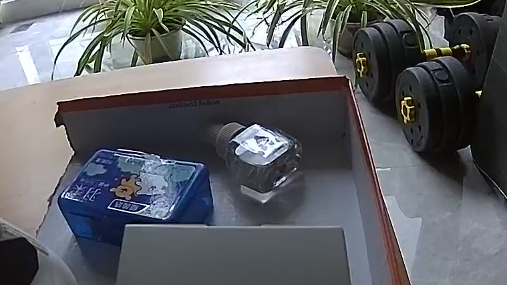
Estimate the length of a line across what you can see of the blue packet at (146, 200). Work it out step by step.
Physical size ≈ 9.5 cm
Edge pixels: (64, 189), (212, 210)
Size in pixels = √((212 - 64)² + (210 - 189)²) = 149 px
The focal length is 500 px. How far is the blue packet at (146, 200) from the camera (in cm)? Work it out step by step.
Distance = focal length × physical size / size in pixels = 500 × 9.5 / 149 = 31.9 cm
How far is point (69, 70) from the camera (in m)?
1.418
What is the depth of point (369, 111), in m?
1.046
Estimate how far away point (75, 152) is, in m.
0.393
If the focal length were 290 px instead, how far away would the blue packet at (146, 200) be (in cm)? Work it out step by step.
Distance = focal length × physical size / size in pixels = 290 × 9.5 / 149 = 18.5 cm
